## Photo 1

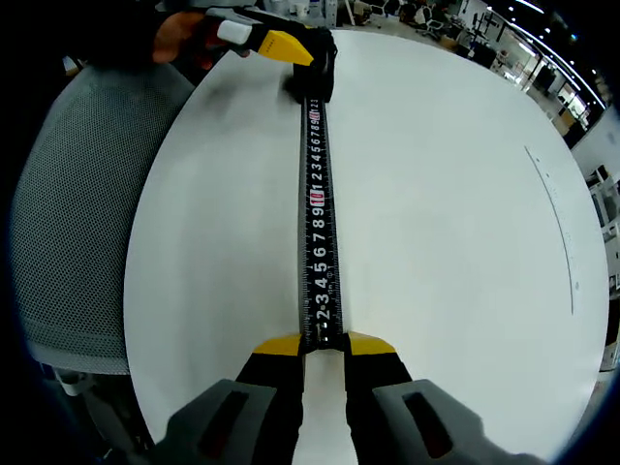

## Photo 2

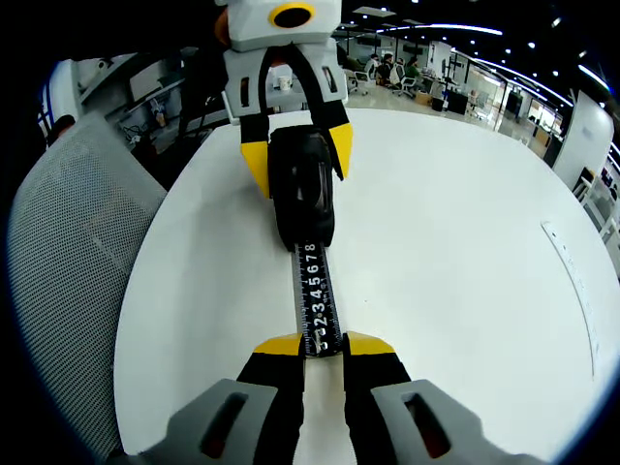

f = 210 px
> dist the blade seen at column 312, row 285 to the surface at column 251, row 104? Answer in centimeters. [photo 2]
14.3
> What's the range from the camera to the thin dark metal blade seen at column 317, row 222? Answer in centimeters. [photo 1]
13.6
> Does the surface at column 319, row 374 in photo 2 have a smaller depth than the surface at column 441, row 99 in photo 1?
yes
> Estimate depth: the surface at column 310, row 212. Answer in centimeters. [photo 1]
13.8
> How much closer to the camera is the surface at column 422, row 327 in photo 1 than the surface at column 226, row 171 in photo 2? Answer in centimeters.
14.0
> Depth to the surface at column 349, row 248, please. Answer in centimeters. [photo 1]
14.6
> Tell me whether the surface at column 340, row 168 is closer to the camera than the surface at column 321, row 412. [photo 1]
no
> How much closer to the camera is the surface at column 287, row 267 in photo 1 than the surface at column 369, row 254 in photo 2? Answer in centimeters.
2.4
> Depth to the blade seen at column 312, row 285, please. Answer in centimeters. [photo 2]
14.0
